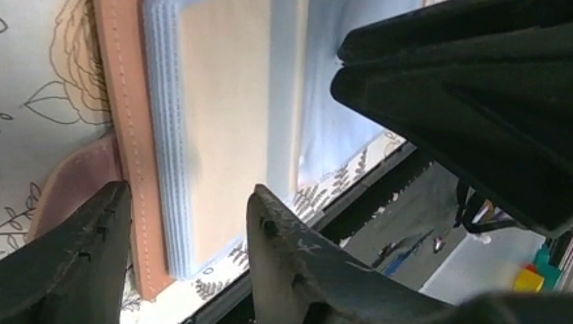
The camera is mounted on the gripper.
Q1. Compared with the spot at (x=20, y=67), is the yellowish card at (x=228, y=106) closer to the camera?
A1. no

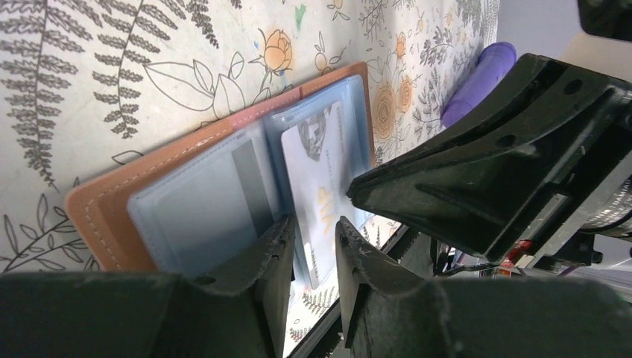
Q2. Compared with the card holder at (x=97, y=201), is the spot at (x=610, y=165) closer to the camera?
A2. no

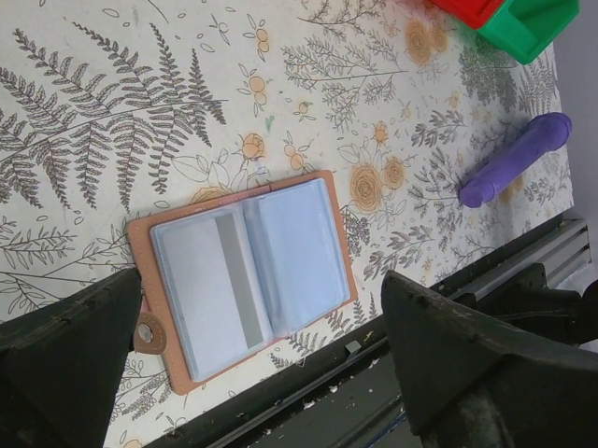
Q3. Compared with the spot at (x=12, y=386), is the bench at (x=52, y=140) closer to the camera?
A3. no

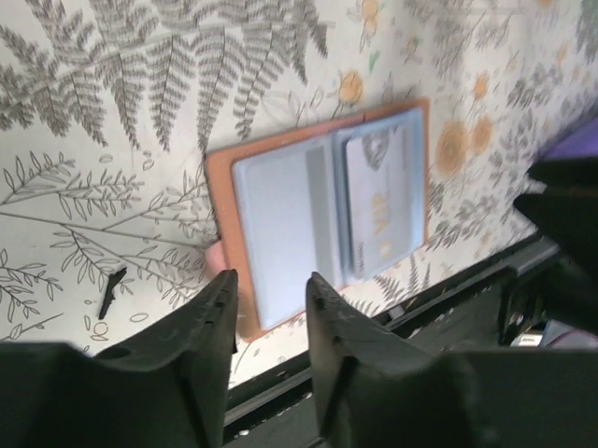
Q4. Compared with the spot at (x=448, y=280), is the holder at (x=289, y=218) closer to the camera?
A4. yes

